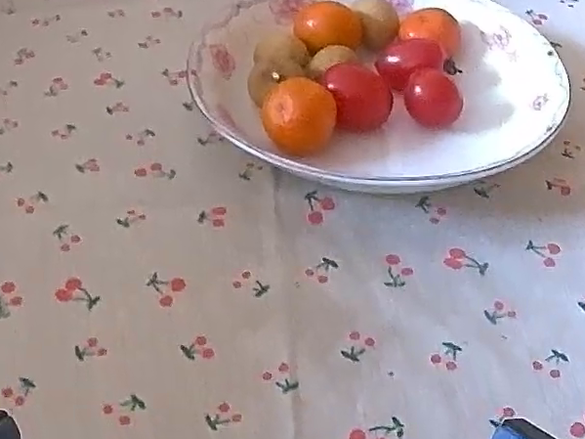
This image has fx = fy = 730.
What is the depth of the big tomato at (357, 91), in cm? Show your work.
Real size ≈ 3.5 cm
Opposite edges: (347, 61), (372, 131)
Size in the image = sqrt((372 - 347)^2 + (131 - 61)^2) = 74 px
Depth = focal length * real size / size in the image = 730 * 3.5 / 74 = 34.5 cm
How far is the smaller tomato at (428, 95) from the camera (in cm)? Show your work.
Real size ≈ 3.0 cm
Opposite edges: (409, 76), (455, 121)
Size in the image = sqrt((455 - 409)^2 + (121 - 76)^2) = 64 px
Depth = focal length * real size / size in the image = 730 * 3.0 / 64 = 34.2 cm
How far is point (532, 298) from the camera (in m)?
0.28
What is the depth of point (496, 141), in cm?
32.9
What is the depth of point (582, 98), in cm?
36.5
